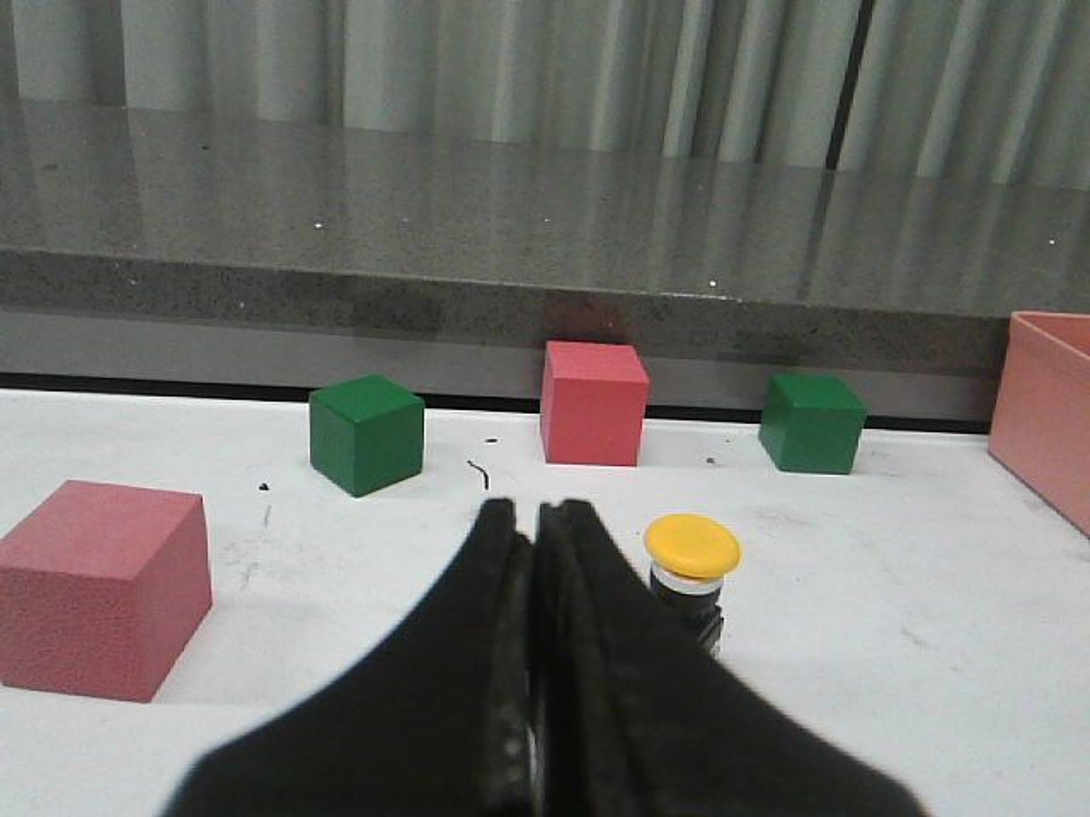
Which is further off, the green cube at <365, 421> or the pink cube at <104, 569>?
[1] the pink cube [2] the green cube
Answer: [2]
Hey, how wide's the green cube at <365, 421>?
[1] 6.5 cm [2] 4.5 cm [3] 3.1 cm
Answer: [1]
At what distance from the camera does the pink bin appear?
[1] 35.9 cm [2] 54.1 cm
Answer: [2]
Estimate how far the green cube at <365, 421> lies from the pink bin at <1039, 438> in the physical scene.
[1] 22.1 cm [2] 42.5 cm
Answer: [2]
